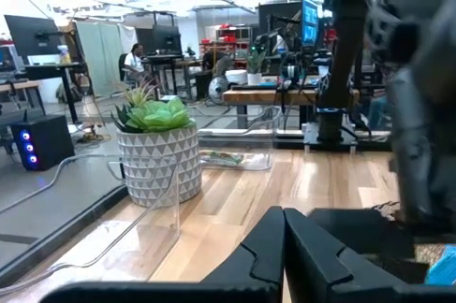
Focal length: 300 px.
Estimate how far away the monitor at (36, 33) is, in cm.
370.2
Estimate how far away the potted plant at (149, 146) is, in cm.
47.0
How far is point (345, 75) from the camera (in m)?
0.61
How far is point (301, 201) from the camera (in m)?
0.51
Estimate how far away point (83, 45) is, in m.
4.59
